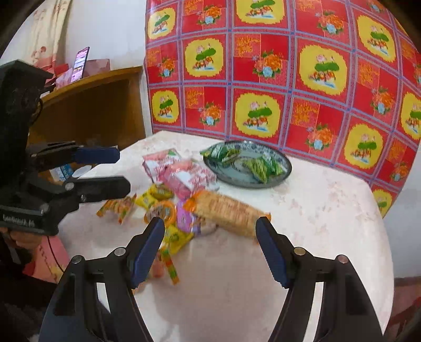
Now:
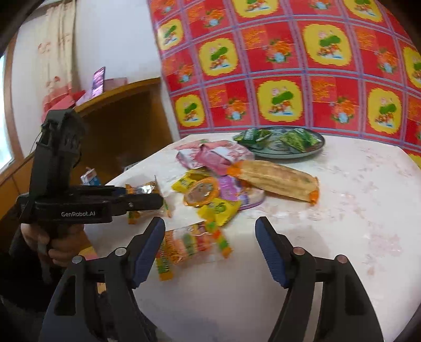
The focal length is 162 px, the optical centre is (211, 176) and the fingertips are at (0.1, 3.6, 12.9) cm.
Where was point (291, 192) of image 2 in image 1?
[241, 230]
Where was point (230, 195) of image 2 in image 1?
[185, 224]
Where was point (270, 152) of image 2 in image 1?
[233, 174]
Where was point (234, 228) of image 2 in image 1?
[185, 255]
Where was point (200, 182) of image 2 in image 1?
[161, 204]
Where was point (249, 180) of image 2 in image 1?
[202, 215]
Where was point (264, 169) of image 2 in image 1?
[218, 206]
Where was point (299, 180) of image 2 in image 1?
[250, 221]
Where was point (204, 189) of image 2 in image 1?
[163, 212]
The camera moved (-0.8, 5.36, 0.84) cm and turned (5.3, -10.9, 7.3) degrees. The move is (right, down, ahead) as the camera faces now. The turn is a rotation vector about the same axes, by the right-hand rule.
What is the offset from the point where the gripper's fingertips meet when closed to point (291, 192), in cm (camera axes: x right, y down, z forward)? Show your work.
In image 1: (241, 230)
Lens distortion: small
Without the rotation = (241, 230) rotated by (-5.3, 10.9, -7.3) degrees = (285, 244)
Disparity in y = 244 - 192 = 52 px
Pixels from centre = 244 - 176 = 68 px
Depth = (focal length · move down - pixels from centre · move ahead) / disparity = (162 · 5.36 - 68 · 0.84) / 52 = (868.32 - 57.12) / 52 = 811.2 / 52 = 15.6 cm
Right of the camera ≈ 8.6 cm
Down from the camera ≈ 1.8 cm
From the fingertips = (right, down, depth) - fingertips = (8.6, 1.8, 15.6) - (0.1, 3.6, 12.9) = (8.5, -1.8, 2.7) cm
Is that point where the fingertips would close? no
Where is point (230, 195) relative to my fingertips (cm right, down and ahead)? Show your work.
In image 1: (185, 224)
Lens distortion: small
Without the rotation = (185, 224) rotated by (-5.3, 10.9, -7.3) degrees = (223, 241)
Disparity in y = 241 - 195 = 46 px
Pixels from centre = 241 - 176 = 65 px
Depth = (focal length · move down - pixels from centre · move ahead) / disparity = (162 · 5.36 - 65 · 0.84) / 46 = (868.32 - 54.6) / 46 = 813.72 / 46 = 17.7 cm
Right of the camera = (x - centre x) · depth / focal length = (230 - 211) · 17.7 / 162 = 2.1 cm
Down from the camera = (y - centre y) · depth / focal length = (195 - 176) · 17.7 / 162 = 2.1 cm
From the fingertips = (right, down, depth) - fingertips = (2.1, 2.1, 17.7) - (0.1, 3.6, 12.9) = (2.0, -1.5, 4.8) cm
Is that point where the fingertips would close? no
